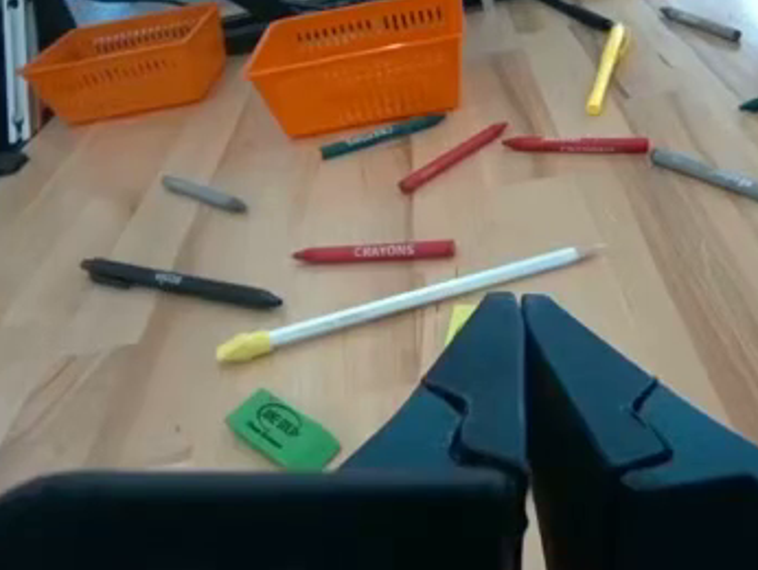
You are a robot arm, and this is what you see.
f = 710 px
### The red crayon near (426, 174) sideways from the fingers: how far? [inches] Round it.
left 1

### how much the gripper must go left-right, up-down and front-back for touching the white pencil near (250, 345)? [inches] Round it.
left 4, down 5, forward 7

### The yellow pencil near (616, 44) sideways from the fingers: how far? [inches] Round it.
right 4

### Align with the grey stick near (669, 161): left or right?
right

### What's the remaining forward stroke to the grey stick near (669, 161)? [inches] Round it.
11

